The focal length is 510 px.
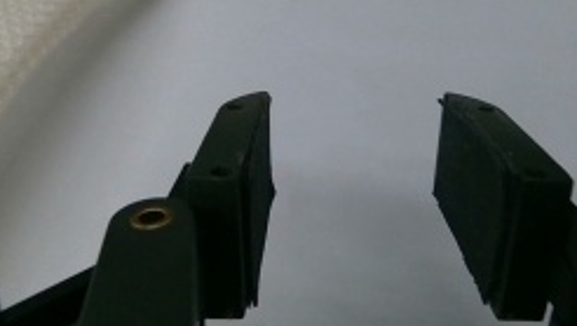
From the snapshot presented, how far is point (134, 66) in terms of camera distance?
0.210 m

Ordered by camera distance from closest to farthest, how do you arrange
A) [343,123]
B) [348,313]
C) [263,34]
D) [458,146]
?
[458,146]
[348,313]
[343,123]
[263,34]

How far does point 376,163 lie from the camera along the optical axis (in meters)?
0.168

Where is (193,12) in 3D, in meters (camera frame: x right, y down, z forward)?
(-0.042, -0.067, 0.224)

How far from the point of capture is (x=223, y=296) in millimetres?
81

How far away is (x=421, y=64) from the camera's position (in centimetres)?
18.8

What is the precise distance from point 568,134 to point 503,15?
0.198ft

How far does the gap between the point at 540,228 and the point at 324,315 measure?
81 mm

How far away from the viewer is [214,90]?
0.196 meters

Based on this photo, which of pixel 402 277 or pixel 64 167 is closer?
pixel 402 277

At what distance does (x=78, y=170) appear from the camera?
18.6 cm

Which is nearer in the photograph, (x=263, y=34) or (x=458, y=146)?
(x=458, y=146)

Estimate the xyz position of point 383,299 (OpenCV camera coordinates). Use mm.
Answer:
(26, 37, 144)

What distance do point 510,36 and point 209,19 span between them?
124mm

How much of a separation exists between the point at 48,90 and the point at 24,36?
0.033 meters

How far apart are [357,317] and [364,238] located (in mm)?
23

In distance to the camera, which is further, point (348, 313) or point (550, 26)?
point (550, 26)

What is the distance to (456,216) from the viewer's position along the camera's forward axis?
97mm

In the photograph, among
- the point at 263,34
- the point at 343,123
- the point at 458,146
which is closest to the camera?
the point at 458,146

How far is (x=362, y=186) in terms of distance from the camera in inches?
6.43

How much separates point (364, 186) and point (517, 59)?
0.253 feet

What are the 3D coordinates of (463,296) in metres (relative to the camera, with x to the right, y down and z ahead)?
(0.048, 0.036, 0.140)

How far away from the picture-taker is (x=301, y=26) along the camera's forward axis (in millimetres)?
209
